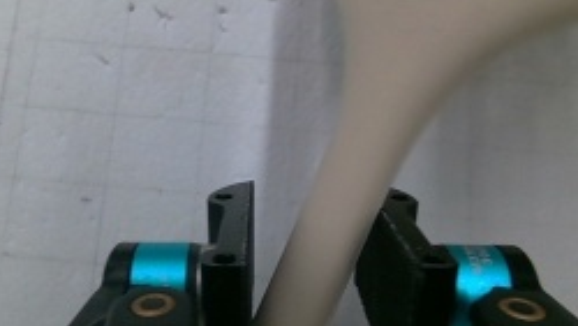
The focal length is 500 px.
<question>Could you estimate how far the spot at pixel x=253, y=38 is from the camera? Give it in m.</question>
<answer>0.143 meters.</answer>
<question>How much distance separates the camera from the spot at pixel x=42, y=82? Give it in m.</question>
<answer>0.135 meters.</answer>
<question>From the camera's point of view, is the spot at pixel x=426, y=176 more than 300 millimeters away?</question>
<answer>No.</answer>
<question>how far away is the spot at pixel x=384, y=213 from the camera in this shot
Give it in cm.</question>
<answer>9.3 centimeters.</answer>
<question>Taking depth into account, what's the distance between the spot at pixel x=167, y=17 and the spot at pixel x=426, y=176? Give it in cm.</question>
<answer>8.4 centimeters.</answer>
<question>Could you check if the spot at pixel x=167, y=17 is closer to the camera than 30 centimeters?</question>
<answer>Yes.</answer>
